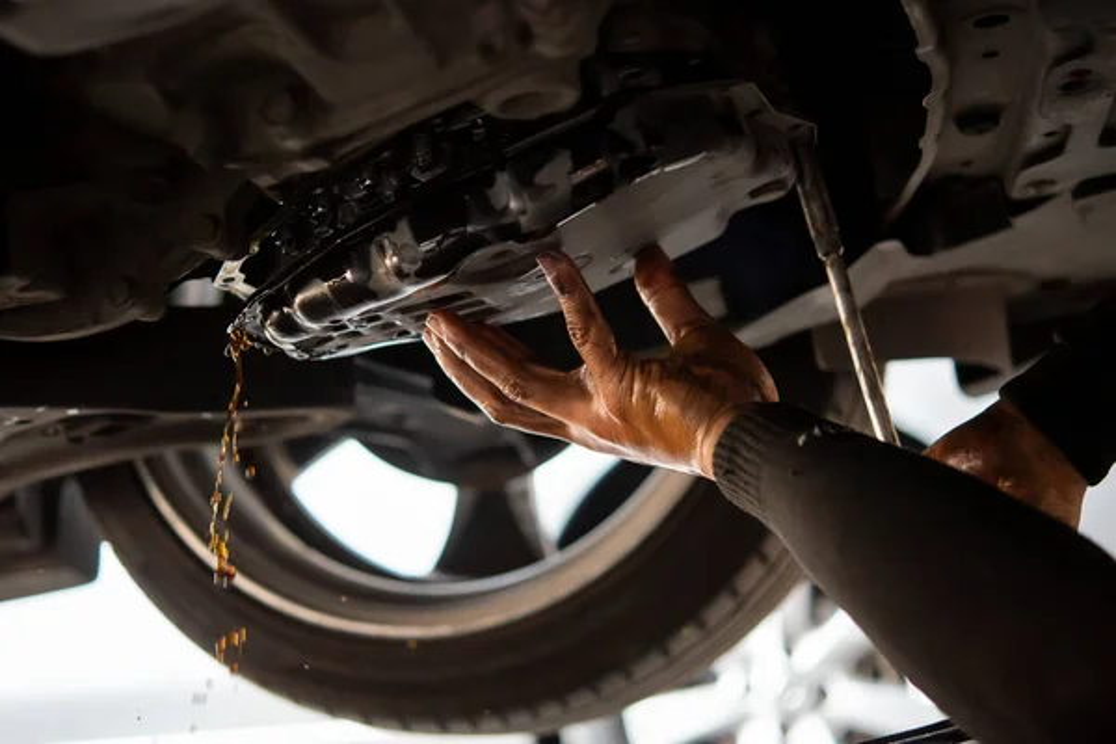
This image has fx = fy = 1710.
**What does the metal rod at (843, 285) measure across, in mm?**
12

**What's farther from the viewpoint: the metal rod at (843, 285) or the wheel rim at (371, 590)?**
wheel rim

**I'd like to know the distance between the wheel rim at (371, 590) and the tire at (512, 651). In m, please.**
0.153

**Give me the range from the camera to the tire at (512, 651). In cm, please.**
141.7

